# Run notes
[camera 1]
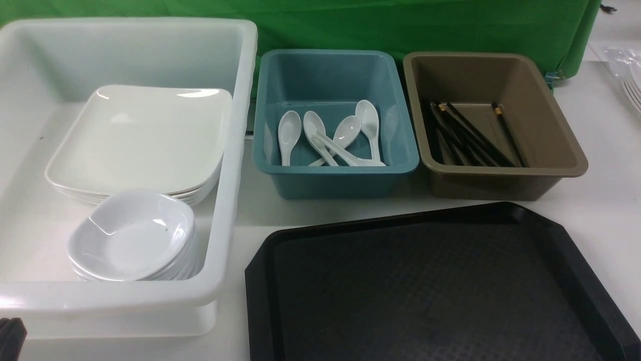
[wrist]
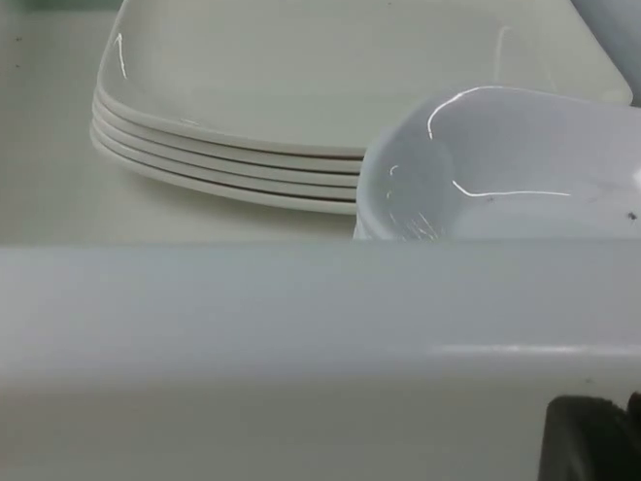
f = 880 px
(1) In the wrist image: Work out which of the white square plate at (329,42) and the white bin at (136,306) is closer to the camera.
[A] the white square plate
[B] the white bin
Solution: B
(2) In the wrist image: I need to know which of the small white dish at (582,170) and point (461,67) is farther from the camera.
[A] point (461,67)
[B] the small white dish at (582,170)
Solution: A
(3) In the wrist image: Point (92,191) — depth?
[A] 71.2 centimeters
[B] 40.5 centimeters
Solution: B
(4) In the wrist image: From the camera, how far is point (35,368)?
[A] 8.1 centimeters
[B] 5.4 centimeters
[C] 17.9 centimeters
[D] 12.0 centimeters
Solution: D
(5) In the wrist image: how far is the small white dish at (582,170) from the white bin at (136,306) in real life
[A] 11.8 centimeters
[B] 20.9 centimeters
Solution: B
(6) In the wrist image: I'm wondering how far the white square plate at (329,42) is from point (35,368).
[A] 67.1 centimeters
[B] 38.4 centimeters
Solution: B
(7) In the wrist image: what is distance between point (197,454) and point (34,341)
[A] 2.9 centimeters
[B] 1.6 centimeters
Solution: A
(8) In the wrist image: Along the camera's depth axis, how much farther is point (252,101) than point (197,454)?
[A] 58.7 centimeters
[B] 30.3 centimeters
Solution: B
